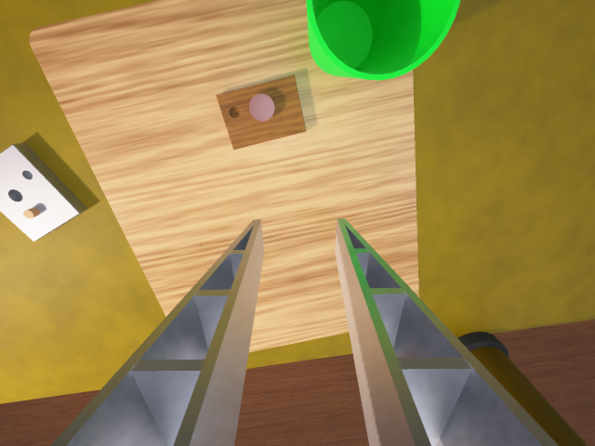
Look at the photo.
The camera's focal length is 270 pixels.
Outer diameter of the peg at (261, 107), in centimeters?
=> 2.3
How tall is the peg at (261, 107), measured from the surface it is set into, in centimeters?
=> 0.7
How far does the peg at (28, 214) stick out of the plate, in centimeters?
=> 0.8
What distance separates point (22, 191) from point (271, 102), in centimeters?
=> 25.7
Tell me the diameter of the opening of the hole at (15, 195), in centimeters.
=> 1.3
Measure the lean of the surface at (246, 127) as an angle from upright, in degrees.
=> 90
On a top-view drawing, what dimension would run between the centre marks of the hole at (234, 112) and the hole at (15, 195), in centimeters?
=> 22.9
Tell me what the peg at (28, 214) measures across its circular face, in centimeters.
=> 0.9
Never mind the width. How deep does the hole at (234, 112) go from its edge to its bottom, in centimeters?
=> 0.4
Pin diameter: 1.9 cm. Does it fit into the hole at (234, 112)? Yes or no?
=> No.
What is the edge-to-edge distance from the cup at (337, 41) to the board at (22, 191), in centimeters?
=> 27.2
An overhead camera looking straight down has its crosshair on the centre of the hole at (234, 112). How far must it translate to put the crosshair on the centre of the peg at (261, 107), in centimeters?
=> 2.6
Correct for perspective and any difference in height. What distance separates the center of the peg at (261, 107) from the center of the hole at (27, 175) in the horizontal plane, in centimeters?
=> 23.2
